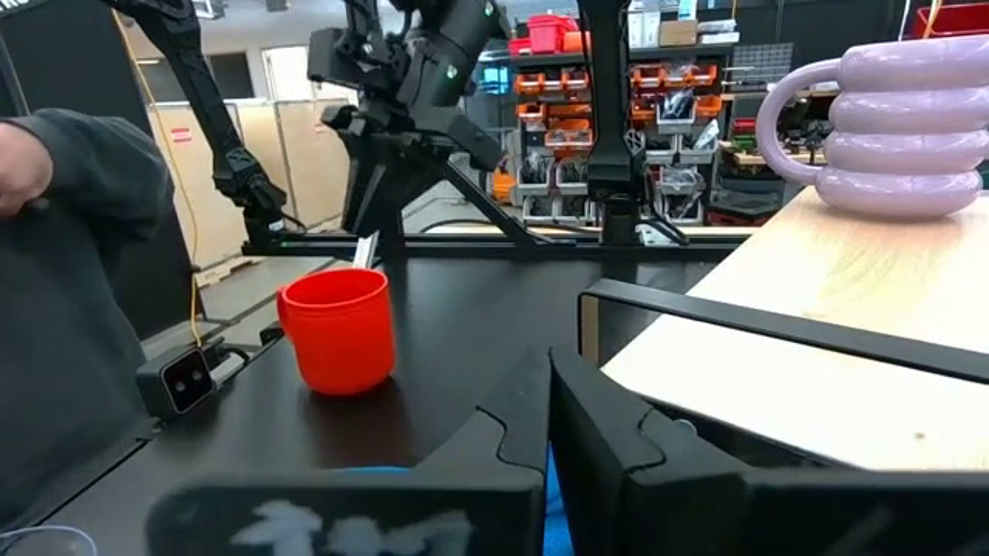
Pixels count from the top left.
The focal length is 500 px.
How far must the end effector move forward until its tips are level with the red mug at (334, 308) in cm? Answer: 25.9 centimetres
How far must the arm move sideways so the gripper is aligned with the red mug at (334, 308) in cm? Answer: left: 13.7 centimetres
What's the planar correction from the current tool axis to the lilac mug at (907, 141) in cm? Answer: right: 24.0 centimetres and up: 2.8 centimetres
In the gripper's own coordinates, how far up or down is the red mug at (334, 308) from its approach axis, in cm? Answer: down: 10.2 centimetres
